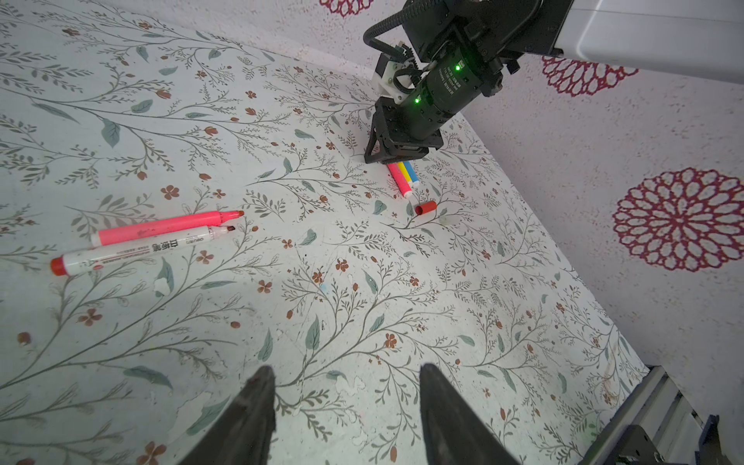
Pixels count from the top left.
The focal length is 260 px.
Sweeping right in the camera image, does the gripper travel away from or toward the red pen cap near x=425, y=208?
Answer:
toward
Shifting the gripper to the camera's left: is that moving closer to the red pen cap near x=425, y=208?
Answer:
no
